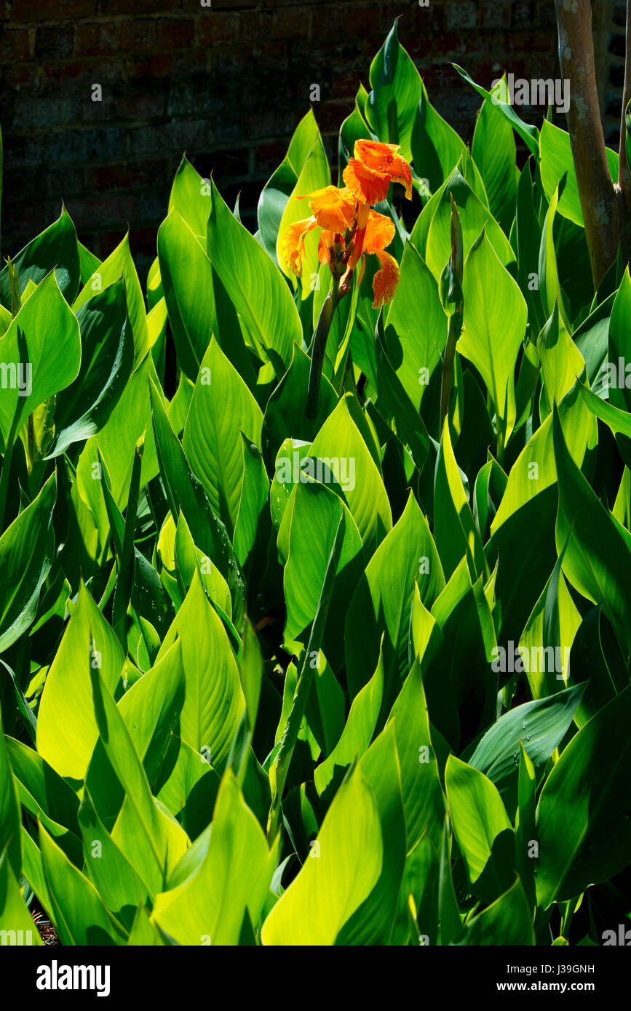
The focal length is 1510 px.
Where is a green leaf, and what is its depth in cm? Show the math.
Location: (194, 503)
Edge pixels: (150, 384), (241, 617)
Size in the image = √((241 − 150)² + (617 − 384)²) = 250 px
Actual size ≈ 34.6 cm
Distance from the camera = focal length × actual size / size in the image = 1510 × 34.6 / 250 = 209.0 cm
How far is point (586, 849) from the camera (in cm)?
179.6
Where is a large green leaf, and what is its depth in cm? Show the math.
Location: (493, 328)
Edge pixels: (482, 235), (501, 459)
Size in the image = √((501 − 482)² + (459 − 235)²) = 225 px
Actual size ≈ 35.3 cm
Distance from the camera = focal length × actual size / size in the image = 1510 × 35.3 / 225 = 236.9 cm
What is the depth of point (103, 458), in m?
2.277
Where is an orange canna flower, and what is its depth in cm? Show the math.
Location: (353, 220)
Edge pixels: (339, 296), (379, 142)
Size in the image = √((379 − 339)² + (296 − 142)²) = 159 px
Actual size ≈ 23.2 cm
Distance from the camera = focal length × actual size / size in the image = 1510 × 23.2 / 159 = 220.3 cm
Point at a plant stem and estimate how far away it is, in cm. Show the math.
Location: (321, 348)
Edge pixels: (308, 417), (334, 277)
Size in the image = √((334 − 308)² + (417 − 277)²) = 142 px
Actual size ≈ 20.9 cm
Distance from the camera = focal length × actual size / size in the image = 1510 × 20.9 / 142 = 222.2 cm
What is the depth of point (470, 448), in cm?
240.5
